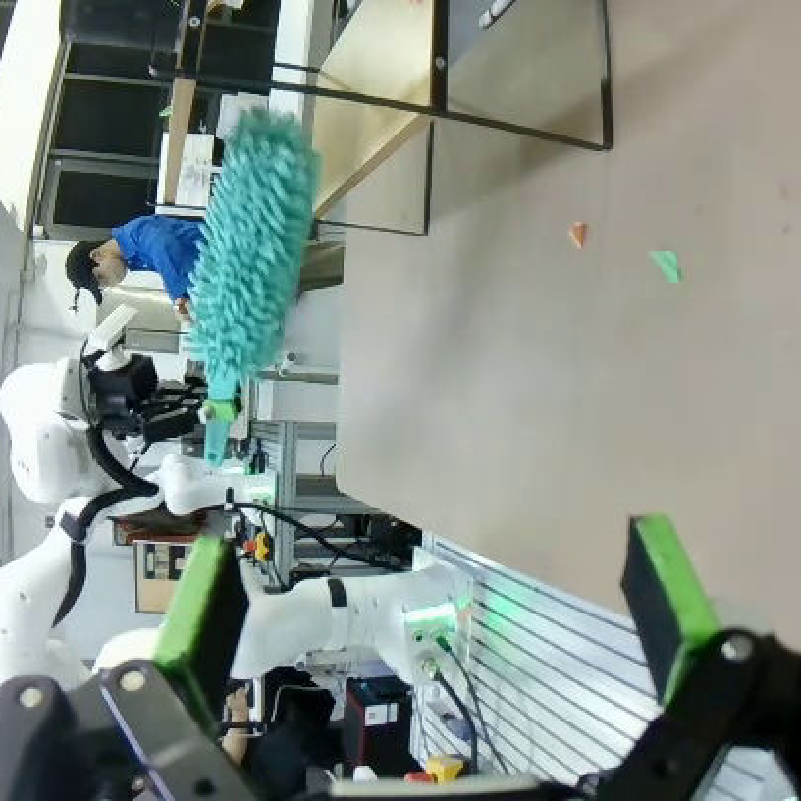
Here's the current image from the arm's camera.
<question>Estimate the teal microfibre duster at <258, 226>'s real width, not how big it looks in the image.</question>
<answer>9.9 centimetres.</answer>
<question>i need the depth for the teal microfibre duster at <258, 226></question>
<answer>64.0 centimetres.</answer>
